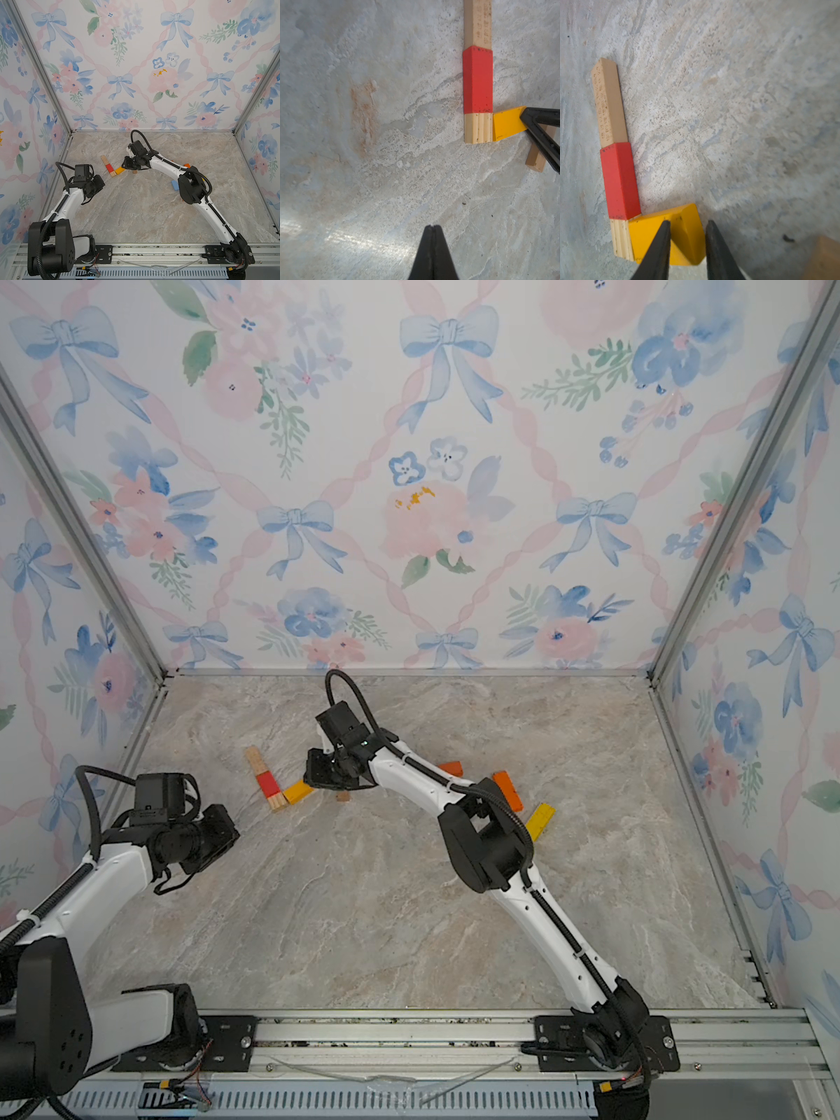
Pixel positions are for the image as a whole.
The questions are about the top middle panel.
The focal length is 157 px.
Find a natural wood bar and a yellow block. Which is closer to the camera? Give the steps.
Natural wood bar: at (478, 21), depth ≈ 15.1 cm
Yellow block: at (506, 124), depth ≈ 18.3 cm
Compare the depths: 15.1 < 18.3
Closer to the camera: natural wood bar
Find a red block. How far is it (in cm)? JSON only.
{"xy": [478, 80], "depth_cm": 15.7}
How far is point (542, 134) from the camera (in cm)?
17.9
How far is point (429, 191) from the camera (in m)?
0.158
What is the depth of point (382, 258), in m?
0.140
